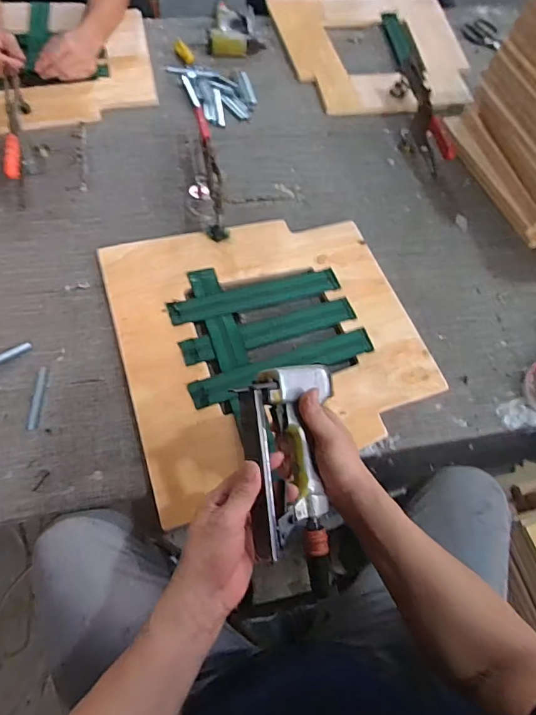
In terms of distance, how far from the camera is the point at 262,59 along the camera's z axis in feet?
3.52

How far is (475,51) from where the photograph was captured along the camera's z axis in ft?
3.87

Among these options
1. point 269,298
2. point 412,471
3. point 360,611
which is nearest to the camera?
point 360,611

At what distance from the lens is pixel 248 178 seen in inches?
35.67

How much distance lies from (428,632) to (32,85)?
1.20m

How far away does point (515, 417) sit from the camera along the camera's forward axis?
0.69 meters

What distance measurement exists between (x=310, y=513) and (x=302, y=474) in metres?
0.04

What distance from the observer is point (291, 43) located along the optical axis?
1083 mm

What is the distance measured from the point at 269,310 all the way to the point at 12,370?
0.41 meters

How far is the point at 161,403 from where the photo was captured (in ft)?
2.13

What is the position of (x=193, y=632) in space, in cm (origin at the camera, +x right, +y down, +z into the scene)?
(-6.6, 24.1, 38.3)

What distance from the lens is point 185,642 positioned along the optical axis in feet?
1.25

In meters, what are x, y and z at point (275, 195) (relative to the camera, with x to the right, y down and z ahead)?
(0.016, -0.329, 0.887)

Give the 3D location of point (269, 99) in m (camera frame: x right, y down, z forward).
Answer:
(0.004, -0.615, 1.044)

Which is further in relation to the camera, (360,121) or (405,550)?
(360,121)

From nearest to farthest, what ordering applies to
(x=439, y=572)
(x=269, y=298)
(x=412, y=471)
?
(x=439, y=572) < (x=269, y=298) < (x=412, y=471)

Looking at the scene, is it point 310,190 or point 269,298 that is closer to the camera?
point 269,298

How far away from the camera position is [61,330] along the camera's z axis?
71.2cm

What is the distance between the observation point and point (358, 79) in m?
1.05

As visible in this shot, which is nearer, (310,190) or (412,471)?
(310,190)

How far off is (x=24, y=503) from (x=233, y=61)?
3.524 ft

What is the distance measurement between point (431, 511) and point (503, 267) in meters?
0.49

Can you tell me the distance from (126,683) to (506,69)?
44.77 inches
